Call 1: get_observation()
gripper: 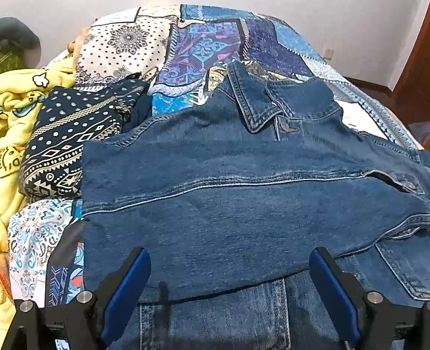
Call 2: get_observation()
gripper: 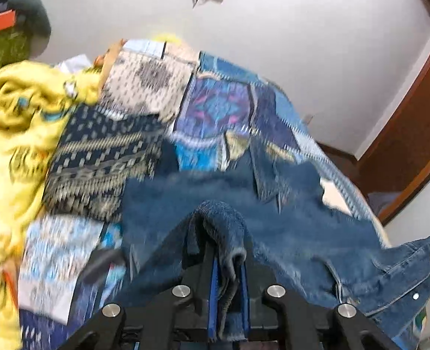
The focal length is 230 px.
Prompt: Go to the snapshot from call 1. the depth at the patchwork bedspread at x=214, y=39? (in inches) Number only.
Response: 19.9

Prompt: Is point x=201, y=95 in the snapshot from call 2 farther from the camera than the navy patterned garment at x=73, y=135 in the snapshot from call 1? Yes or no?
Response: yes

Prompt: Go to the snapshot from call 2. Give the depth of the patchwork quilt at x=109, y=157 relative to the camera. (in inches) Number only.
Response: 14.0

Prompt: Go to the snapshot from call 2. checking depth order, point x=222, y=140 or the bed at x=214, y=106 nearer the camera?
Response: point x=222, y=140

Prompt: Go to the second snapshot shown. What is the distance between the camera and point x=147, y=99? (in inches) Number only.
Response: 21.7

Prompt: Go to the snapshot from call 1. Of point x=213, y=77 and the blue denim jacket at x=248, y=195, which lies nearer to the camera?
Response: blue denim jacket at x=248, y=195

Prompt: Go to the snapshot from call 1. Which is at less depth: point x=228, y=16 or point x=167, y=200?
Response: point x=167, y=200

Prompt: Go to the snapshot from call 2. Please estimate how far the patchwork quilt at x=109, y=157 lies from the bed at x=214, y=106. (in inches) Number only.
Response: 13.6

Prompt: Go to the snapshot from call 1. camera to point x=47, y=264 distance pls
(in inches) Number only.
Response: 8.0

